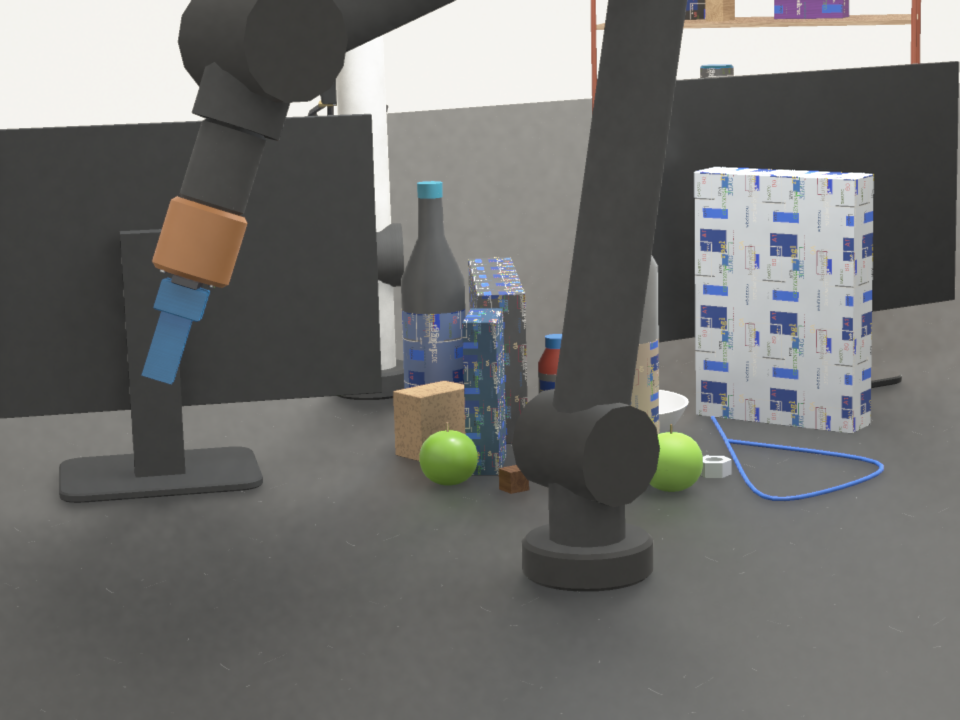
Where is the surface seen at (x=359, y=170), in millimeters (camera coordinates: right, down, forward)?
(-133, -210, 2266)

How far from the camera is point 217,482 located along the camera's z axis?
2225 mm

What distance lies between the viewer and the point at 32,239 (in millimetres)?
2211

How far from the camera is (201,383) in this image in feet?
7.469

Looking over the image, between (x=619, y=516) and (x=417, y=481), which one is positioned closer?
(x=619, y=516)

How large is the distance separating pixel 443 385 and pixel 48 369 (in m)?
0.450

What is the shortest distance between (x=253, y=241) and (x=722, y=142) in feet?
2.124

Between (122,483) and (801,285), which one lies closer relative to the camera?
(122,483)

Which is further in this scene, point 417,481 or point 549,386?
point 549,386

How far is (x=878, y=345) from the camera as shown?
2.924 metres

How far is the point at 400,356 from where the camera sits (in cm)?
293.7

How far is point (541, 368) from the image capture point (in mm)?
2488

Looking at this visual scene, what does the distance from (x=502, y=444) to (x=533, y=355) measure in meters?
0.633

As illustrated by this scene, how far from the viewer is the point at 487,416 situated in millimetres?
2248

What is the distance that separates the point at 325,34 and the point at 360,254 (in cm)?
73.0

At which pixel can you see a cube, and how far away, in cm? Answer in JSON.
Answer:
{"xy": [512, 480], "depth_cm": 218.3}

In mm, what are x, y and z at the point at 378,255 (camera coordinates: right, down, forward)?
(-130, -134, 2632)

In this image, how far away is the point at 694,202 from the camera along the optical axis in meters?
2.556
